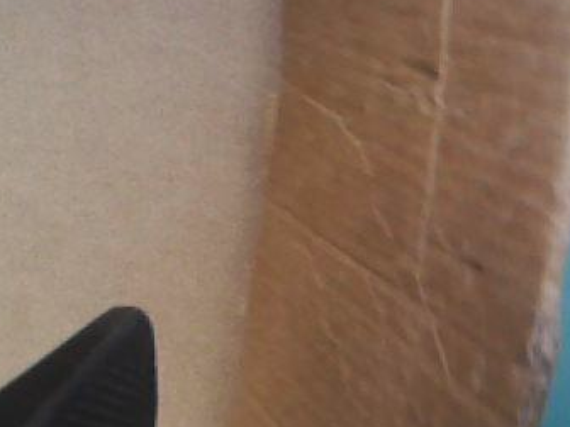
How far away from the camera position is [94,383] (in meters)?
0.103

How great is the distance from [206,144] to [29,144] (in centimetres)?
5.0

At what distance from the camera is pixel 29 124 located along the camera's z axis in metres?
0.247

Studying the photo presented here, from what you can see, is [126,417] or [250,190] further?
[250,190]

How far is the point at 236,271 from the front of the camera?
24.4 cm

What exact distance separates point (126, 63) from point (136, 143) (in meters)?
0.023

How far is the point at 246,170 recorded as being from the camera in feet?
0.787

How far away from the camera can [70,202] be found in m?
0.248

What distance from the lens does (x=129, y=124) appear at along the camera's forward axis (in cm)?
24.3

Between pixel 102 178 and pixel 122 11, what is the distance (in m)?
0.048

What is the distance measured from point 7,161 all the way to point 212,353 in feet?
0.262

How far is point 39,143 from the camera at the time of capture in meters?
0.247

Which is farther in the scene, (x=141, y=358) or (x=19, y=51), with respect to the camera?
(x=19, y=51)

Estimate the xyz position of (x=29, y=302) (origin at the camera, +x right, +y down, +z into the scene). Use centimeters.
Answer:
(-7.2, 2.5, 25.3)

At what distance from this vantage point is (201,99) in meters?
0.239

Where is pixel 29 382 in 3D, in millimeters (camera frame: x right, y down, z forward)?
(-28, 19, 100)

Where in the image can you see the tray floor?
(41, 88)
